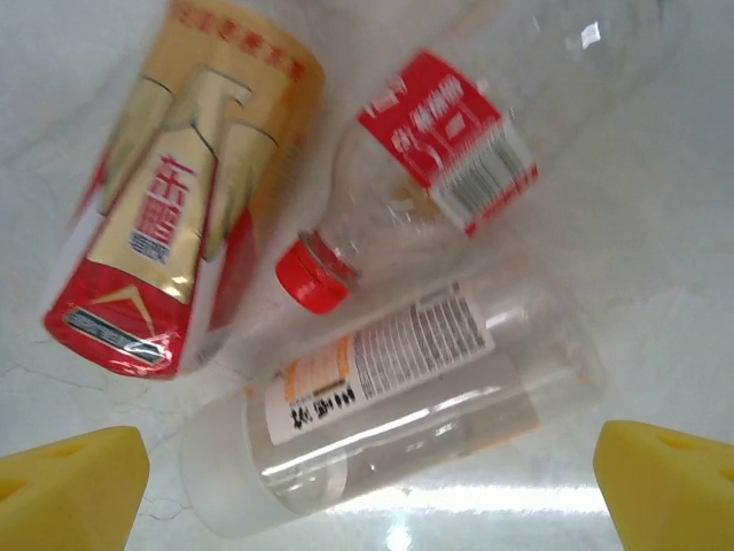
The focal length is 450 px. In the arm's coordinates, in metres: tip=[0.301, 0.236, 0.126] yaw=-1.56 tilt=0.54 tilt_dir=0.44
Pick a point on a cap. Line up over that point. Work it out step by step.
Cap: at (304, 278)
Going straight down, the gripper lands at: (408, 391)
Gap right in the picture: about -0.040 m
Gap up in the picture: about 0.036 m
Picture right, in the arm's axes = (cos(yaw), sin(yaw)) = (cos(-1.56), sin(-1.56)) = (0.011, -1.000)
Picture up, in the arm's axes = (-sin(yaw), cos(yaw)) = (1.000, 0.011)
Move = gap right * picture right + gap up * picture up = -0.040 * (0.011, -1.000) + 0.036 * (1.000, 0.011) = (0.036, 0.040) m
New position = tip + move = (0.301, 0.236) + (0.036, 0.040) = (0.337, 0.276) m
Length of the move = sqrt(0.036^2 + 0.040^2) = 0.054 m
Already lined up (within 0.02 m)? 0.054 >= 0.02, so no
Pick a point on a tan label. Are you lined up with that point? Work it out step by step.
Tan label: at (225, 96)
Going straight down, the gripper lands at: (408, 391)
Gap right in the picture: about -0.060 m
Gap up in the picture: about 0.099 m
Picture right, in the arm's axes = (cos(yaw), sin(yaw)) = (cos(-1.56), sin(-1.56)) = (0.011, -1.000)
Picture up, in the arm's axes = (-sin(yaw), cos(yaw)) = (1.000, 0.011)
Move = gap right * picture right + gap up * picture up = -0.060 * (0.011, -1.000) + 0.099 * (1.000, 0.011) = (0.098, 0.061) m
New position = tip + move = (0.301, 0.236) + (0.098, 0.061) = (0.399, 0.297) m
Length of the move = sqrt(0.098^2 + 0.061^2) = 0.115 m
Lined up (within 0.02 m)? 0.115 >= 0.02, so no
